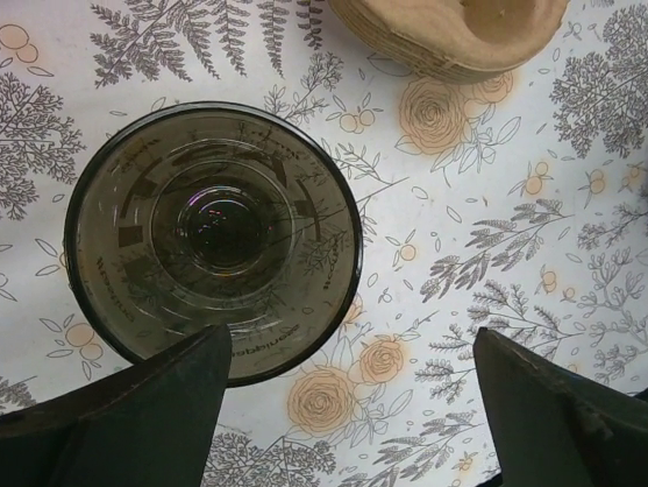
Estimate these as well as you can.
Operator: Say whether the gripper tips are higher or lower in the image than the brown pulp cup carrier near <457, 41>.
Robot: lower
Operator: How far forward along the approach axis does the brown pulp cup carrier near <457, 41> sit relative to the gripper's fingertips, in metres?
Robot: 0.103 metres
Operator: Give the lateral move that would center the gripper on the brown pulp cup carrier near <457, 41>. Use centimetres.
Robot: 4.0 centimetres to the right
